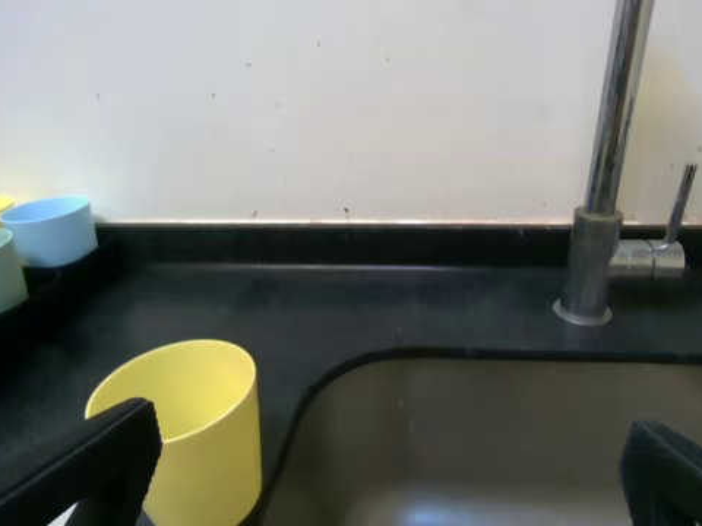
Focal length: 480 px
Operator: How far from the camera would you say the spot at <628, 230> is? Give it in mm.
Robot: 456
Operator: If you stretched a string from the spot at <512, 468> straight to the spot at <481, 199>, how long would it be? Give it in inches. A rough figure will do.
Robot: 10
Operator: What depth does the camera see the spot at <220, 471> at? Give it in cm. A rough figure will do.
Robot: 23
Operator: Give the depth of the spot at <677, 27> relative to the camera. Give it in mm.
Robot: 392
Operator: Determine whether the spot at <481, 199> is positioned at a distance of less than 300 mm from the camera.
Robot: no
